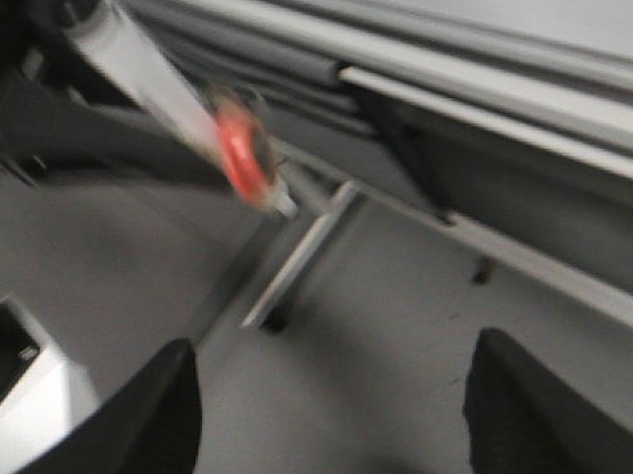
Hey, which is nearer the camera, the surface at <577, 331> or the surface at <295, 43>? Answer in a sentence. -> Checking the surface at <577, 331> against the surface at <295, 43>, the one with less depth is the surface at <295, 43>.
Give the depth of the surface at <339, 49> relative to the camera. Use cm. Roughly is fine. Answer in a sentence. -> Relative to the camera, the surface at <339, 49> sits at a depth of 48 centimetres.
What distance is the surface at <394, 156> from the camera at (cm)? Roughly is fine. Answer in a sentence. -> The photo places the surface at <394, 156> at a depth of 65 centimetres.
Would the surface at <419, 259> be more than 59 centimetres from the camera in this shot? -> Yes
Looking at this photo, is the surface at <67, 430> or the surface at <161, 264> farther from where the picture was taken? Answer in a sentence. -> As for the surface at <67, 430> and the surface at <161, 264>, the farther away is the surface at <161, 264>.
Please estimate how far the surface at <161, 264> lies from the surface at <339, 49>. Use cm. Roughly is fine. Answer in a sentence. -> The segment joining the surface at <161, 264> and the surface at <339, 49> has a length of 86 centimetres.
